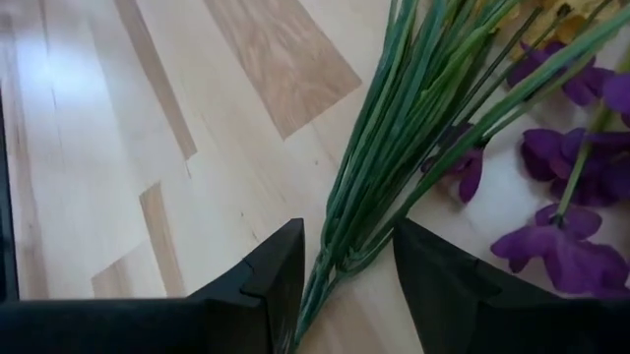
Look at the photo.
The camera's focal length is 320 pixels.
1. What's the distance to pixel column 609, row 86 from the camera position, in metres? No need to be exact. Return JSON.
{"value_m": 0.10}
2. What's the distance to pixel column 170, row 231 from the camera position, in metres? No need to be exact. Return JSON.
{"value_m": 0.16}
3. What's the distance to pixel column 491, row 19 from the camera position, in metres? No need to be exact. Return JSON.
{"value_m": 0.12}
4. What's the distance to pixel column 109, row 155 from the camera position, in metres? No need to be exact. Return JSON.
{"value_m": 0.20}
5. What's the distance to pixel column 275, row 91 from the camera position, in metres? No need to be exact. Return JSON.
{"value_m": 0.16}
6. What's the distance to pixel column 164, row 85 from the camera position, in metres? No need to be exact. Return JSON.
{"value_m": 0.20}
